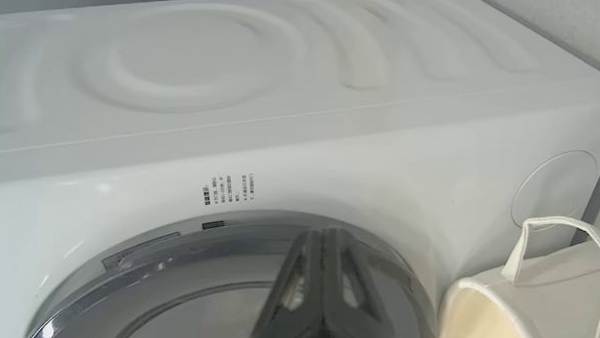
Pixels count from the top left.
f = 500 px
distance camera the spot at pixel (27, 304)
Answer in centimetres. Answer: 48.9
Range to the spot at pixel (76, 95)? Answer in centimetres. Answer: 52.7
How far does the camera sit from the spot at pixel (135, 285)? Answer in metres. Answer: 0.455
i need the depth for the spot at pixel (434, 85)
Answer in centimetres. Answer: 55.2
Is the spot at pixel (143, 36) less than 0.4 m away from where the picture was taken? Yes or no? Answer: No
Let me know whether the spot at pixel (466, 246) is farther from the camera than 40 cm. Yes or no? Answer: Yes
